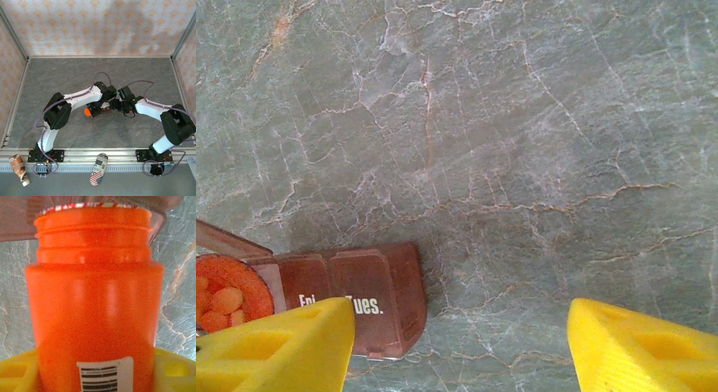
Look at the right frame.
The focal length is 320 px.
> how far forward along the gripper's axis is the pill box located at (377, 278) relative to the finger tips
About 1.8 centimetres, forward only.
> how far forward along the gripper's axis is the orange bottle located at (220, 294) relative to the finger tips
About 2.0 centimetres, forward only.
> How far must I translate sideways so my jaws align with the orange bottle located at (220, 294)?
I'd say 8.9 centimetres to the left.
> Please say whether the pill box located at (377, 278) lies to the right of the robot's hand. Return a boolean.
false
